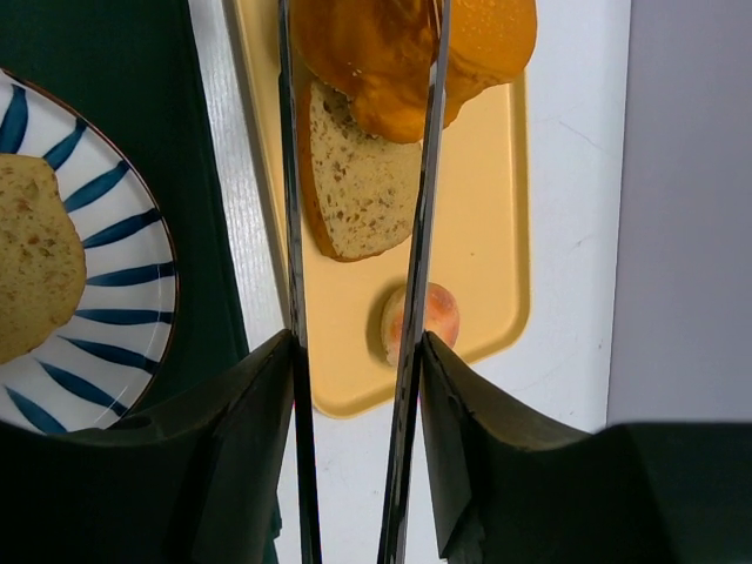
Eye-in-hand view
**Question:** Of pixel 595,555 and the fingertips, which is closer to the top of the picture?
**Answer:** the fingertips

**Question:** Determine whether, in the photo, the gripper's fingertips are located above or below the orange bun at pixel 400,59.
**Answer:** below

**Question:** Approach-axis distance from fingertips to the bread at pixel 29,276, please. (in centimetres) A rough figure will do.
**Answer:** 5 centimetres

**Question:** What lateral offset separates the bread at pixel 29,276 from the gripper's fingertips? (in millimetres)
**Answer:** left: 144 millimetres

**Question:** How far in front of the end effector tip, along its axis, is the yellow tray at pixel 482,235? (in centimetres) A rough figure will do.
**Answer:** 19 centimetres

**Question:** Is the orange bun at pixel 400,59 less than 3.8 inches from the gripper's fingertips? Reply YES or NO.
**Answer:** NO

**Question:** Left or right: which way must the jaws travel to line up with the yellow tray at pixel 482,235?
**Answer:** right

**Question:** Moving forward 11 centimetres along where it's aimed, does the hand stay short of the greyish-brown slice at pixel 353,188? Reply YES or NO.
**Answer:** YES

